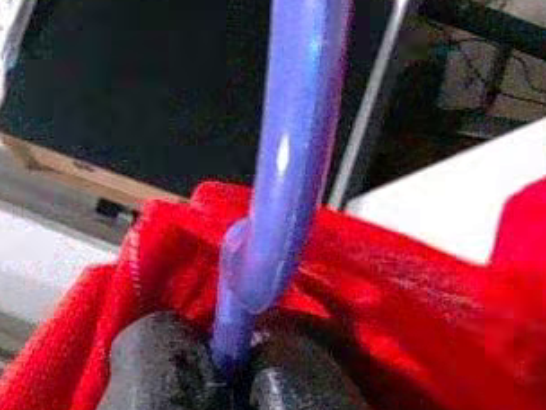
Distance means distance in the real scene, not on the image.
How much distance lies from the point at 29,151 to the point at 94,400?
800mm

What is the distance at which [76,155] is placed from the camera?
0.753 m

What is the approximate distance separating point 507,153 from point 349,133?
1.164 ft

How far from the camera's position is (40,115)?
751mm

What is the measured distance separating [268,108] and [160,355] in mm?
28

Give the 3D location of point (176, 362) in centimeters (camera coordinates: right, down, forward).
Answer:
(-1.0, 1.7, 7.4)

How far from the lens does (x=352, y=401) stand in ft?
0.236

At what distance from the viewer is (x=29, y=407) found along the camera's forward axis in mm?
89

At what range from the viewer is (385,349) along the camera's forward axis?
0.104 m

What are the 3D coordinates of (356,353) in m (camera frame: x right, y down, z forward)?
(0.012, 0.021, 0.103)

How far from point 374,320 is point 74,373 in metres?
0.043

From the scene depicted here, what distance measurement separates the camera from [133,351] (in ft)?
0.254

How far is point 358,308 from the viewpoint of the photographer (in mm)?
105

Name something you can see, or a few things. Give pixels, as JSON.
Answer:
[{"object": "purple hanger", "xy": [293, 92]}]

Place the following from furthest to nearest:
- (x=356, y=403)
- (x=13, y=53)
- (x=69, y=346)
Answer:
(x=13, y=53) > (x=69, y=346) > (x=356, y=403)

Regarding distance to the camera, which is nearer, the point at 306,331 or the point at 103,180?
the point at 306,331

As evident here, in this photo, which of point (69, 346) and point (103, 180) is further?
point (103, 180)

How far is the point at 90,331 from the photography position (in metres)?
0.099
